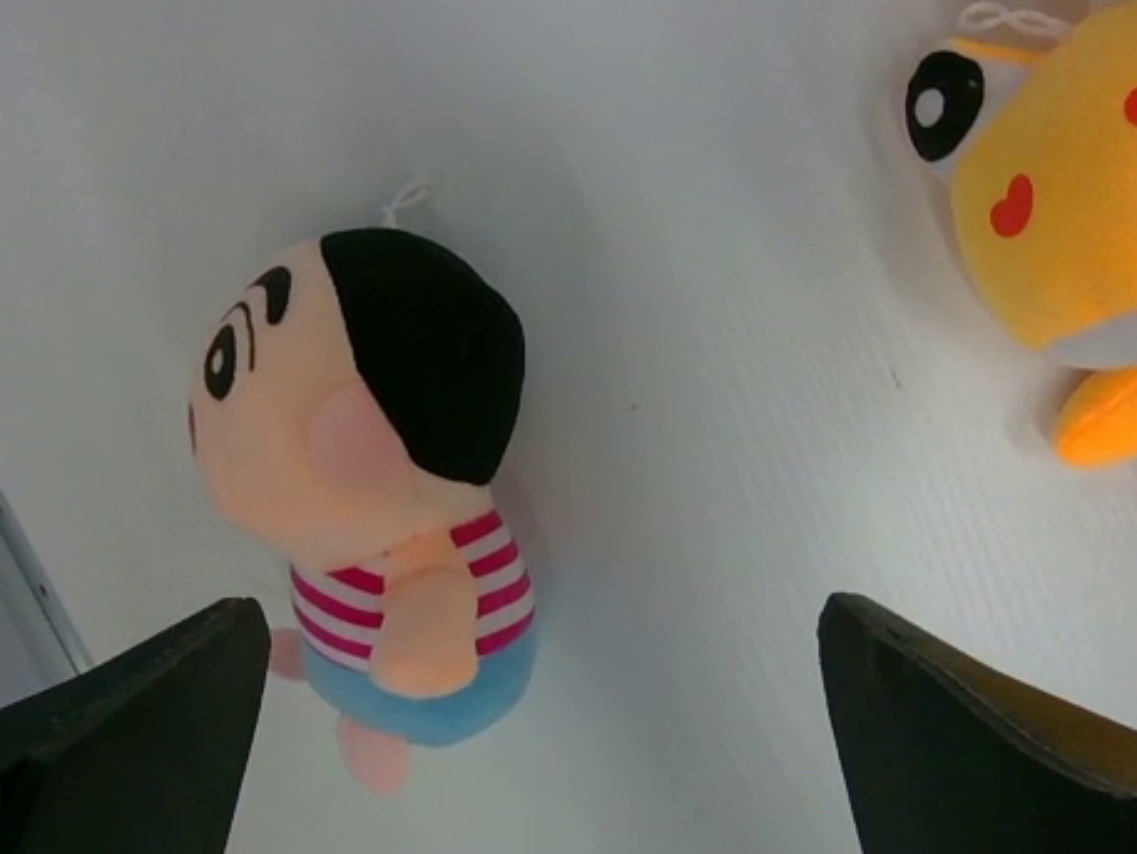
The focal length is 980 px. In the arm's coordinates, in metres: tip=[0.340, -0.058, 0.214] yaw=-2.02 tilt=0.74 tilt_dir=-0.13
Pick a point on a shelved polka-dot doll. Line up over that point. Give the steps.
Shelved polka-dot doll: pixel (1125, 165)
Where the gripper would land: (705, 457)
Error right in the image ≈ 0.104 m
Error up in the image ≈ 0.079 m
Image right, in the arm's axes = (cos(yaw), sin(yaw)) = (cos(-2.02), sin(-2.02)) = (-0.434, -0.901)
Image up, in the arm's axes = (-sin(yaw), cos(yaw)) = (0.901, -0.434)
Move = error right × image right + error up × image up = 0.104 × (-0.434, -0.901) + 0.079 × (0.901, -0.434) = (0.026, -0.128) m
Goal = tip + move = (0.340, -0.058) + (0.026, -0.128) = (0.366, -0.186) m
Distance to move = √(0.026² + (-0.128)²) = 0.131 m
Lined up to begin with (within 0.02 m)? 0.131 ≥ 0.02, so no
